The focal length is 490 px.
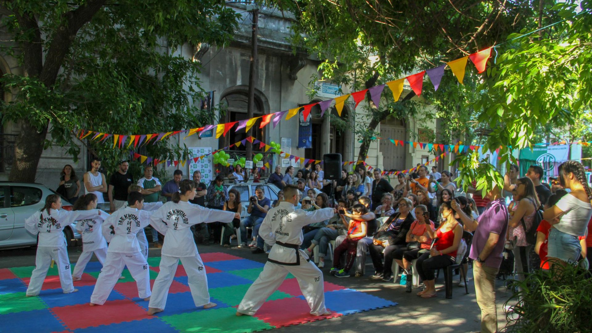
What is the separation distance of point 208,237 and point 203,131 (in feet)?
11.9

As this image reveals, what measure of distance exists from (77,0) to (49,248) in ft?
18.9

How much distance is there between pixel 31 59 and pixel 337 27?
262 inches

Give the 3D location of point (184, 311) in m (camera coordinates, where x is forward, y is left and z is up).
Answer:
(6.21, 1.42, -1.84)

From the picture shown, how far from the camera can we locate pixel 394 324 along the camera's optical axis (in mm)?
5891

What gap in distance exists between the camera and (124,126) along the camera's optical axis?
408 inches

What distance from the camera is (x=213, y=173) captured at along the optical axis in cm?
1800

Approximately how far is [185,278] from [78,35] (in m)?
7.73

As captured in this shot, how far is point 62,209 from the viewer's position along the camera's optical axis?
7.43 meters

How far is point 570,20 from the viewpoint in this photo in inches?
221

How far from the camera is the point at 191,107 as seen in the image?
14.7 m

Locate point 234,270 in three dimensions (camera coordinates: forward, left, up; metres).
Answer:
(8.82, 1.11, -1.88)

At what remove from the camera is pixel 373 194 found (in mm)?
12367

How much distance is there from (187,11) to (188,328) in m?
6.69

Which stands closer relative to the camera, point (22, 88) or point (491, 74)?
point (491, 74)

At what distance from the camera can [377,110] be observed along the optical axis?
58.4ft

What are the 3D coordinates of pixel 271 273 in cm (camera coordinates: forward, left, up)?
(591, 30, -129)

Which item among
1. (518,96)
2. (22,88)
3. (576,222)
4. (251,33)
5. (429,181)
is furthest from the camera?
(251,33)

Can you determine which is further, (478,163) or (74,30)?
(74,30)

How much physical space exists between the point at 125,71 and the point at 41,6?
2770 millimetres

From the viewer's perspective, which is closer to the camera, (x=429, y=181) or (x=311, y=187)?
(x=429, y=181)

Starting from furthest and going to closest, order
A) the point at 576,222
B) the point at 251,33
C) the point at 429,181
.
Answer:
the point at 251,33 > the point at 429,181 > the point at 576,222

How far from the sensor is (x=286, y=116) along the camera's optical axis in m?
7.61
